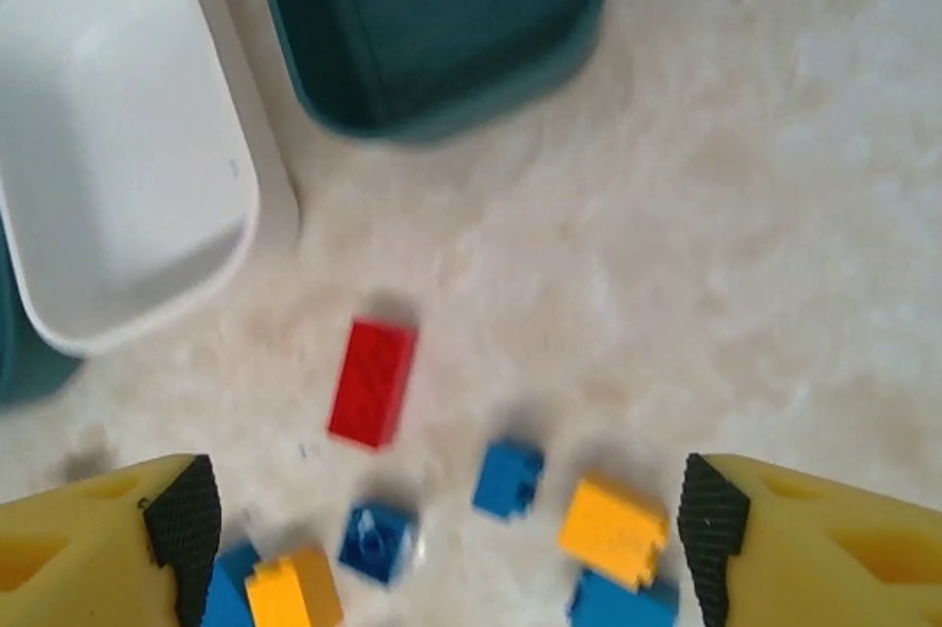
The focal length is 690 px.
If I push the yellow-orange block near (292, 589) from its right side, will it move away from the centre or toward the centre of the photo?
Away from the centre.
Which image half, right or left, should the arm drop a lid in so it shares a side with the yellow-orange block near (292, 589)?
Left.
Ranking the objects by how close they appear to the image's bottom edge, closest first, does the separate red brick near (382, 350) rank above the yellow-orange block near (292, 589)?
No.
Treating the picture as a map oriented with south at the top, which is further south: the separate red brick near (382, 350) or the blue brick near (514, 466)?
The separate red brick.
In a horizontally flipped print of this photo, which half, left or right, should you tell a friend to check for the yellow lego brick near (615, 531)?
Left.
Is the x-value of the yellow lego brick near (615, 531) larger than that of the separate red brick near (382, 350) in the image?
Yes.
